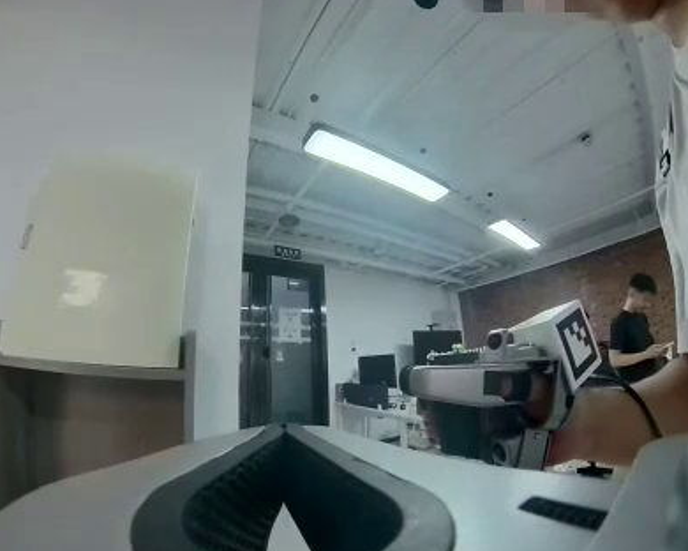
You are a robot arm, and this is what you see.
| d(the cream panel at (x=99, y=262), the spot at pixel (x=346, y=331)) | 3.63 meters |
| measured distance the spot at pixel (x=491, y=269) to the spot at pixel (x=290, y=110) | 4.56 meters |
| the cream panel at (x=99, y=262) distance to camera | 0.26 meters |
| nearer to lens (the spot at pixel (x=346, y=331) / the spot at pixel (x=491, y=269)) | the spot at pixel (x=346, y=331) |
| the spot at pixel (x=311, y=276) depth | 3.85 meters |
